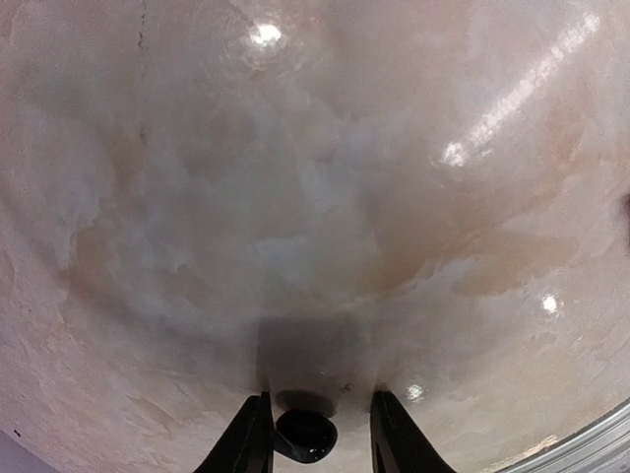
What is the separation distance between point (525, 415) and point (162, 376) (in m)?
0.124

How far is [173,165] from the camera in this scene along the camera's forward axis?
2.42 inches

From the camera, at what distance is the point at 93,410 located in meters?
0.129

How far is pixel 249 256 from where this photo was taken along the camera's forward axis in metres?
0.071

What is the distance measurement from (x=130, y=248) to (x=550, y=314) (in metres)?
0.103

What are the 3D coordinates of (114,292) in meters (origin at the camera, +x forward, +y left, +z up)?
(0.082, 0.054, -0.015)

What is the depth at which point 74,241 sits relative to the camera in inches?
2.94

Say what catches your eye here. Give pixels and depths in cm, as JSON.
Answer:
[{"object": "black earbud", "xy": [306, 435], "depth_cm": 9.2}]

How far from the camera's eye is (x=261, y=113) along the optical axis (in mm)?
55

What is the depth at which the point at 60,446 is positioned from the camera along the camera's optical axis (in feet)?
0.648

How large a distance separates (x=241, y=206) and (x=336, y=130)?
0.075 ft

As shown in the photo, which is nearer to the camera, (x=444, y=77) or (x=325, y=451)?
(x=444, y=77)

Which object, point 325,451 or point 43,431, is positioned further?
point 43,431

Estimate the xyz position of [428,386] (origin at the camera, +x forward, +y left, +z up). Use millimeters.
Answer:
(88, -31, -42)

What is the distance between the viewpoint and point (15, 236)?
7.7 centimetres

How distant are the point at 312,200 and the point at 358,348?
0.131 ft

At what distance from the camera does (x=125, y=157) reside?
6.1 centimetres
